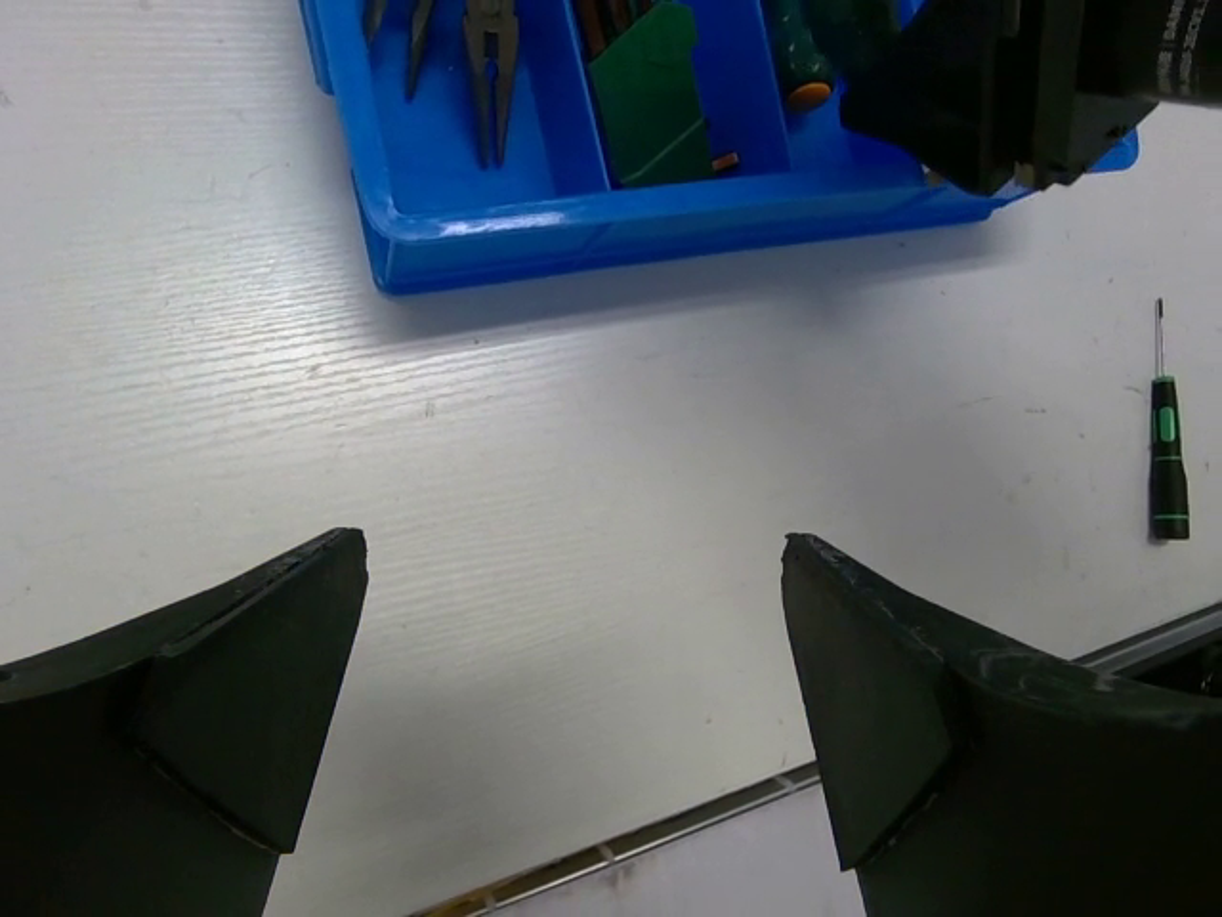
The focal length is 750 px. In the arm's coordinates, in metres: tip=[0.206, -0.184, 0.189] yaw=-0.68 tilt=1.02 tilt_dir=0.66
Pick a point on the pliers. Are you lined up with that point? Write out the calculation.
Pliers: pixel (493, 39)
Spot straight below the gripper: (436, 541)
Offset right in the image ≈ 0.009 m
Offset up in the image ≈ 0.197 m
Image right, in the arm's axes = (cos(yaw), sin(yaw)) = (cos(-0.68), sin(-0.68)) = (0.778, -0.629)
Image up, in the arm's axes = (-sin(yaw), cos(yaw)) = (0.629, 0.778)
Move = offset right · image right + offset up · image up = 0.009 · (0.778, -0.629) + 0.197 · (0.629, 0.778) = (0.131, 0.148) m
Target = tip + move = (0.206, -0.184) + (0.131, 0.148) = (0.337, -0.036) m
Distance to move = √(0.131² + 0.148²) = 0.198 m
Lined up (within 0.02 m)? 0.198 ≥ 0.02, so no
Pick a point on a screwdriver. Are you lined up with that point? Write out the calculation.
Screwdriver: pixel (1169, 482)
Spot straight below the gripper: (436, 541)
Offset right in the image ≈ 0.422 m
Offset up in the image ≈ 0.035 m
Image right, in the arm's axes = (cos(yaw), sin(yaw)) = (cos(-0.68), sin(-0.68)) = (0.778, -0.629)
Image up, in the arm's axes = (-sin(yaw), cos(yaw)) = (0.629, 0.778)
Move = offset right · image right + offset up · image up = 0.422 · (0.778, -0.629) + 0.035 · (0.629, 0.778) = (0.350, -0.238) m
Target = tip + move = (0.206, -0.184) + (0.350, -0.238) = (0.556, -0.422) m
Distance to move = √(0.350² + (-0.238)²) = 0.423 m
Lined up (within 0.02 m)? 0.423 ≥ 0.02, so no
